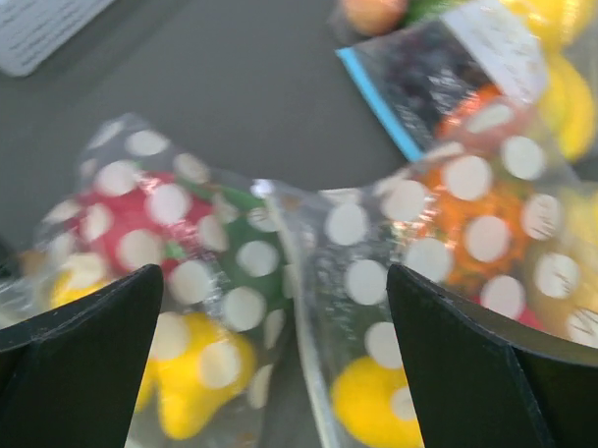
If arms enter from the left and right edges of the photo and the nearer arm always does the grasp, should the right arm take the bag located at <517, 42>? yes
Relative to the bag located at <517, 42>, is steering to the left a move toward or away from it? away from
